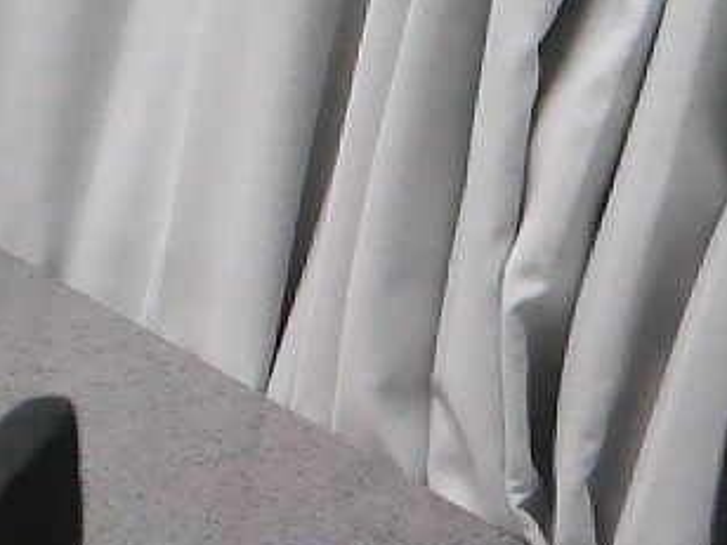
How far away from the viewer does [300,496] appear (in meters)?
0.618

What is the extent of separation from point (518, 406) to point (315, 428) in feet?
0.471

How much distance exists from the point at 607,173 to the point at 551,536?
0.195 m

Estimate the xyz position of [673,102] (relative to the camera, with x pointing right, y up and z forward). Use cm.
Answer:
(14.3, 7.8, 52.1)

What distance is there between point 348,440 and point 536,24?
26.8 cm

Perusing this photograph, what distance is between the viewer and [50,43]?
0.779 m

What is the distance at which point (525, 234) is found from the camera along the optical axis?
0.571 m

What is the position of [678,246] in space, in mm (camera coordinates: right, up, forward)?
(150, 12, 546)

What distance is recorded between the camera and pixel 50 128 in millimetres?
798

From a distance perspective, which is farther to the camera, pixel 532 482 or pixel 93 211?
pixel 93 211

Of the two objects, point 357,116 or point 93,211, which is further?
point 93,211

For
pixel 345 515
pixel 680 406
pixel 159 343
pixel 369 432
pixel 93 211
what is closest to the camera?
pixel 680 406

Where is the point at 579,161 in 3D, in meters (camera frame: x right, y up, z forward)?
(0.104, 0.053, 0.548)

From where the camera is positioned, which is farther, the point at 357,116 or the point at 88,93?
the point at 88,93

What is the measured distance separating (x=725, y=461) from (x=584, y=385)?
18.25 inches

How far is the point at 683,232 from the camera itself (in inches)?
21.39

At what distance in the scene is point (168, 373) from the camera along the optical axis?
71.2cm

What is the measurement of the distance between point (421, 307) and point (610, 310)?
0.125m

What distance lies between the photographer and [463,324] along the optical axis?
0.618m

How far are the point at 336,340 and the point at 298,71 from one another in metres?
0.158

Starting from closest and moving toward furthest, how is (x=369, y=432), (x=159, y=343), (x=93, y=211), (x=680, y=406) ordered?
(x=680, y=406) < (x=369, y=432) < (x=159, y=343) < (x=93, y=211)

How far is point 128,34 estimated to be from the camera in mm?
776

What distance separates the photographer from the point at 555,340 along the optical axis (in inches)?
23.08
